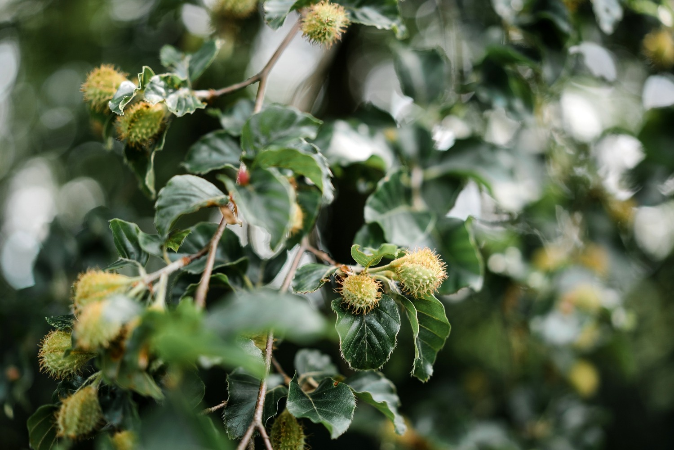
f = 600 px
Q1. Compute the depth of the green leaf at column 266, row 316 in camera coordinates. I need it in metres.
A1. 0.19 metres

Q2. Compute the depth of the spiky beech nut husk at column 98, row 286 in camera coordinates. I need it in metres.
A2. 0.24 metres

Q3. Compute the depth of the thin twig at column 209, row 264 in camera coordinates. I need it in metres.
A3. 0.26 metres

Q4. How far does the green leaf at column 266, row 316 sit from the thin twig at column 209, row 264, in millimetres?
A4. 73 millimetres

